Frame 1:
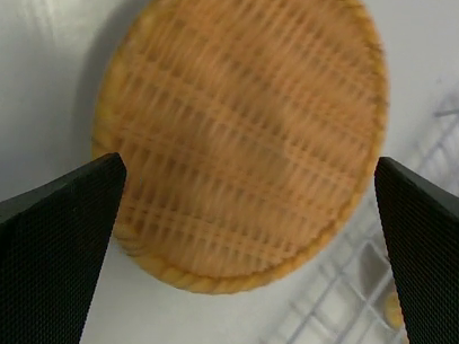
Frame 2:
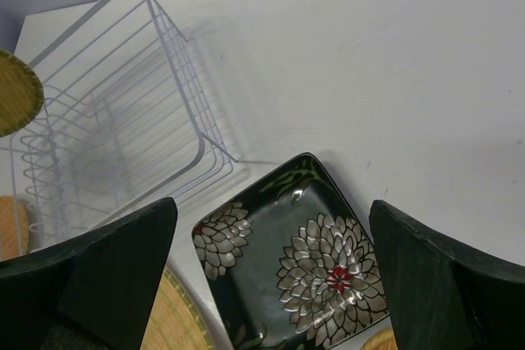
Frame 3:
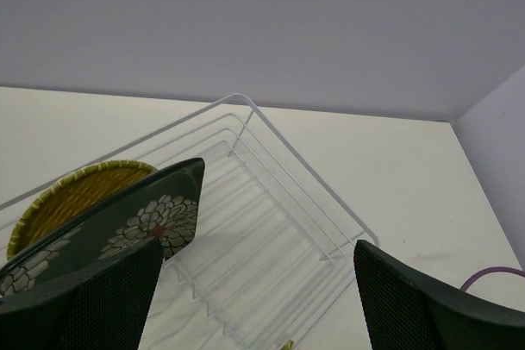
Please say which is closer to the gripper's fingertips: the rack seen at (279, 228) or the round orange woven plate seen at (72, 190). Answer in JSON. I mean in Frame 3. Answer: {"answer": "round orange woven plate"}
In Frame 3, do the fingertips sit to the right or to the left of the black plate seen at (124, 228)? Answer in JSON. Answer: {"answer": "right"}
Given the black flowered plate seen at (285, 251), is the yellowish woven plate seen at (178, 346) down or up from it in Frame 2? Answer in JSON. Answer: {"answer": "down"}
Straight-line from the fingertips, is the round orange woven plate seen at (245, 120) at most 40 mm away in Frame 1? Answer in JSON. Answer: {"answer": false}
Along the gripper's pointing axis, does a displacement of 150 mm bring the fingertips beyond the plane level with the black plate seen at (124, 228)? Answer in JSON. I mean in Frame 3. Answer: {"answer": true}
